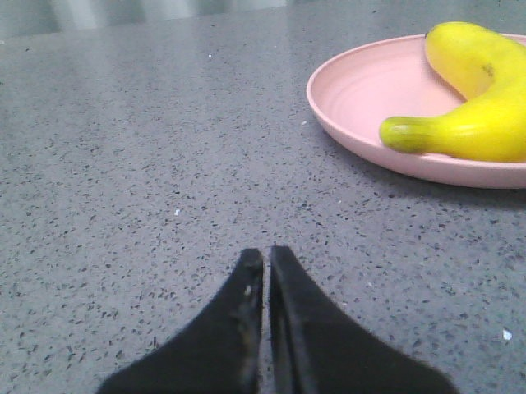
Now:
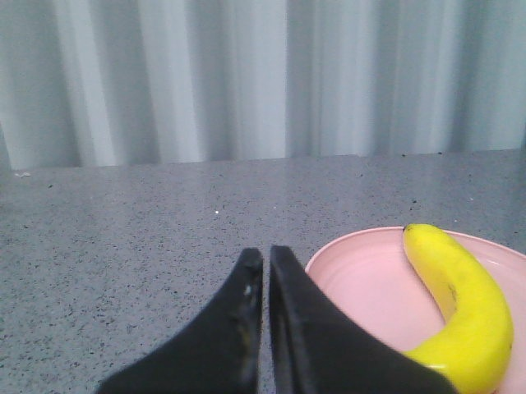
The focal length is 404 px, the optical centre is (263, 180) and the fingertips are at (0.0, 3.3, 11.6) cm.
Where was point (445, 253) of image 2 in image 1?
[480, 38]
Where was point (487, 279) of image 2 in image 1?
out of view
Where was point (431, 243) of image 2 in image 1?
[463, 33]
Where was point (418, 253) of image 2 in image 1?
[445, 49]
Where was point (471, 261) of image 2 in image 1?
[512, 40]
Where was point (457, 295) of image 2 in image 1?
[495, 70]
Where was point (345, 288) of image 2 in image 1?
[354, 104]
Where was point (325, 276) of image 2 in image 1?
[330, 95]
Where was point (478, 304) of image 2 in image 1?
[522, 70]
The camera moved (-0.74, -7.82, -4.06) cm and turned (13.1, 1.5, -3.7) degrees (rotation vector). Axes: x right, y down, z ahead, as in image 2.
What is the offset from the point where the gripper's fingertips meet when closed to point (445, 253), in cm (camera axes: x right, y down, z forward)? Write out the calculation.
Match in image 1: (480, 38)
Lens distortion: small
With the camera's turn undone = (480, 38) rotated by (-13.1, -1.5, 3.7) degrees = (462, 150)
Disparity in y = 150 − 253 = -103 px
Pixels from centre = 150 − 180 = -30 px
Depth = (focal length × move down − pixels from centre × move ahead) ÷ disparity = (404 × (-7.82) − (-30) × (-4.06)) ÷ (-103) = (-3159.28 − 121.8) ÷ (-103) = -3281.08 ÷ (-103) = 31.9 cm
Right of the camera = (x − centre x) × depth ÷ focal length = (445 − 263) × 31.9 ÷ 404 = 14.4 cm
Down from the camera = (y − centre y) × depth ÷ focal length = (253 − 180) × 31.9 ÷ 404 = 5.8 cm
From the fingertips = (right, down, depth) − fingertips = (14.4, 5.8, 31.9) − (0.0, 3.3, 11.6) = (14.4, 2.5, 20.3) cm
Would the fingertips close on that exact spot? no
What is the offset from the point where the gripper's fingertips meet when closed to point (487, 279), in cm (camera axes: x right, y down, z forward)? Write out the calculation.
Match in image 1: out of view, so can't triangulate
Depth ≈ 28.8 cm
Right of the camera ≈ 15.8 cm
Down from the camera ≈ 7.0 cm
From the fingertips = (right, down, depth) − fingertips = (15.8, 7.0, 28.8) − (0.0, 3.3, 11.6) = (15.8, 3.7, 17.2) cm
Would the fingertips close on that exact spot? no
